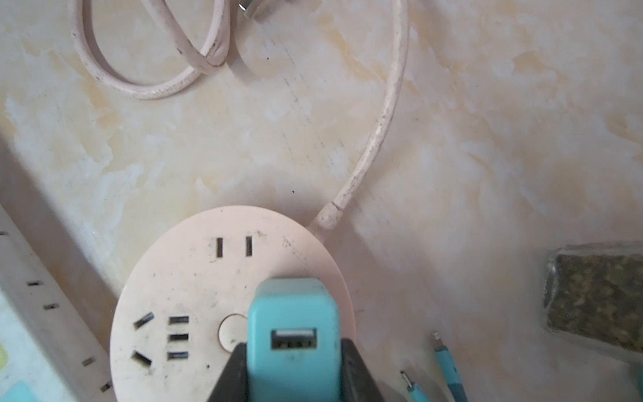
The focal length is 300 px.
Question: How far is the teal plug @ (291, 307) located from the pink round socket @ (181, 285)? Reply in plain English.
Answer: It comes to 0.064 m.

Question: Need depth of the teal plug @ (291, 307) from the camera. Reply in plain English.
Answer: Roughly 0.082 m.

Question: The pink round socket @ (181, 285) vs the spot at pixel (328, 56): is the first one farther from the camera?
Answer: no

